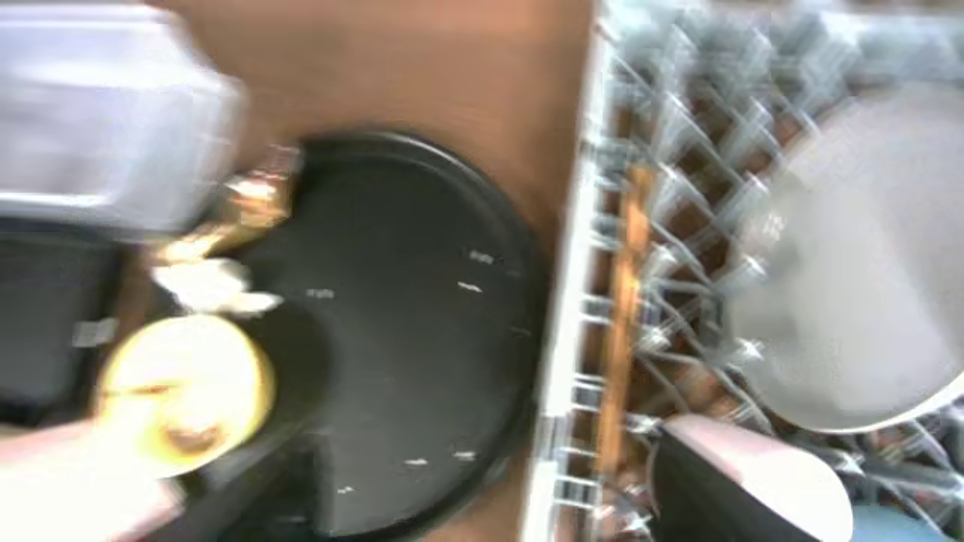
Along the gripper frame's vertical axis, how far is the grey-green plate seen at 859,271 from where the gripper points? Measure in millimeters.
49 mm down
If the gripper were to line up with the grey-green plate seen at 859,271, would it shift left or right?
Right
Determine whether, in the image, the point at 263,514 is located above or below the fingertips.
Below
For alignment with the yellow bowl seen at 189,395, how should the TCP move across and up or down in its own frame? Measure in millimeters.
245 mm left and 195 mm down
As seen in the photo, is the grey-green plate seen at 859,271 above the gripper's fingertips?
Yes
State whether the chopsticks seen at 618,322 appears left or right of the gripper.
Right
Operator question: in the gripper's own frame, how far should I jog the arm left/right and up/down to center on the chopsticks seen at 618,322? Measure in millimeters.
105 mm right and 120 mm down
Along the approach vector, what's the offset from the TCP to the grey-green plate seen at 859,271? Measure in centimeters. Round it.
Approximately 19 cm
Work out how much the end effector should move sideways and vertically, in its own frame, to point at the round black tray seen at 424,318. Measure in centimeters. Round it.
5 cm left and 14 cm down
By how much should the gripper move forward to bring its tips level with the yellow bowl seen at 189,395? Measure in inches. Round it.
Approximately 10 in
